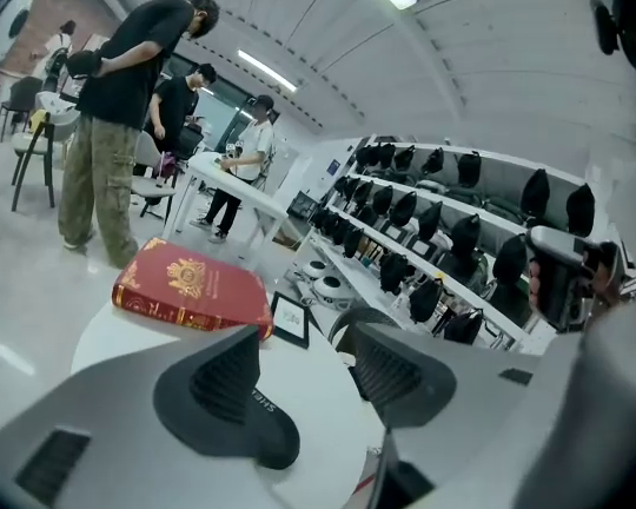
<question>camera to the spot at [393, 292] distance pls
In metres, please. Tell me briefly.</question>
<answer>From where the picture was taken, the spot at [393, 292] is about 1.13 meters away.</answer>
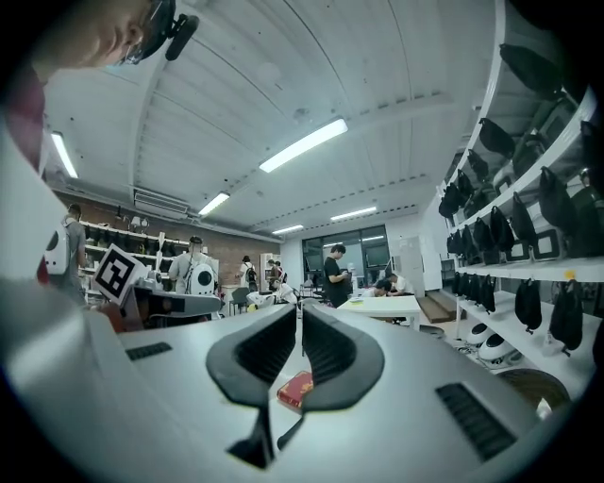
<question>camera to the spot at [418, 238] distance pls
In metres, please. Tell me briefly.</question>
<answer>From where the picture was taken, the spot at [418, 238] is about 3.52 meters away.</answer>
